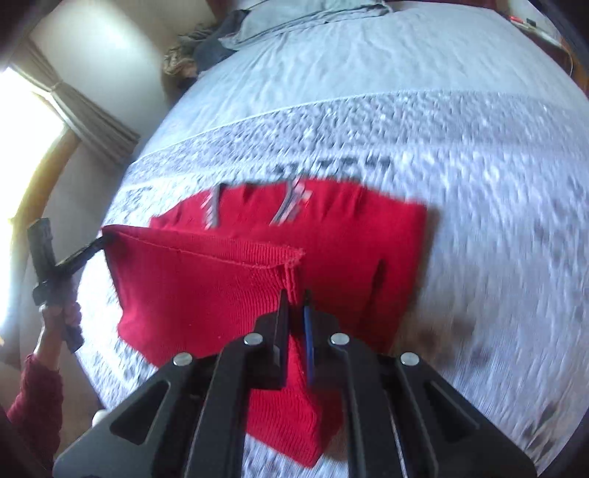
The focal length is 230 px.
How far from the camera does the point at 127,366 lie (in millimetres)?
307

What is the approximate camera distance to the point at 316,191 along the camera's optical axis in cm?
30.9

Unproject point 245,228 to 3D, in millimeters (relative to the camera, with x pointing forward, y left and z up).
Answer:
(333, 73, 19)

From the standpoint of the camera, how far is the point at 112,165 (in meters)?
0.934

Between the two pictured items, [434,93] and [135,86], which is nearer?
[434,93]

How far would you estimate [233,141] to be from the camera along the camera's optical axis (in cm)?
46.6

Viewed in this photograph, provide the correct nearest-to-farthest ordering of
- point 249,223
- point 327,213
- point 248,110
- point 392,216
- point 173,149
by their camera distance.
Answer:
1. point 392,216
2. point 327,213
3. point 249,223
4. point 248,110
5. point 173,149

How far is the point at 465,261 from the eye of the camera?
18.3cm

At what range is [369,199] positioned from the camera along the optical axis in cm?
26.7

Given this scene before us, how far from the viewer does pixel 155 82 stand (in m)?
1.147

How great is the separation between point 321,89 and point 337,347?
1.706ft

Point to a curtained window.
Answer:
(37,121)

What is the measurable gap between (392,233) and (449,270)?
0.076 meters

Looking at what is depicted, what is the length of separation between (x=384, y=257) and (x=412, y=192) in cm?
9.6

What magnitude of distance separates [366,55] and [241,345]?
66.0 centimetres

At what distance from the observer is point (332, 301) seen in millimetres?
226

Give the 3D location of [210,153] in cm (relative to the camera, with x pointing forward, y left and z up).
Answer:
(48.4, 20.1, 21.1)

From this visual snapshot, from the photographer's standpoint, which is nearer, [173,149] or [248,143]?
[248,143]
